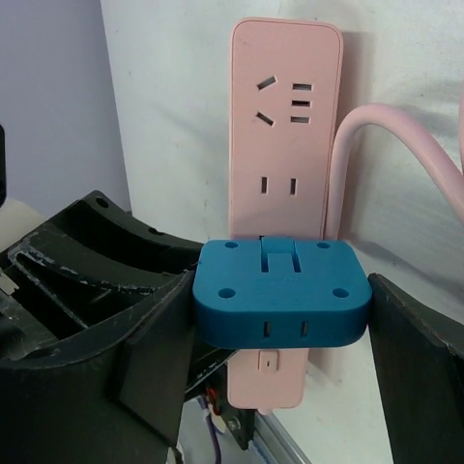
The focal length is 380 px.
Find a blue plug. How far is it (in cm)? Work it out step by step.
Pixel: (270, 292)
Endpoints: (193, 292), (371, 292)
Size in the image = 371 - 193 = 178 px
Real size: about 6.2 cm
Depth = focal length * real size / size in the image = 380 * 6.2 / 178 = 13.2 cm
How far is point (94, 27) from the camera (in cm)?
46.1
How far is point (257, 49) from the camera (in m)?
0.14
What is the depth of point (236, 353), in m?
0.19
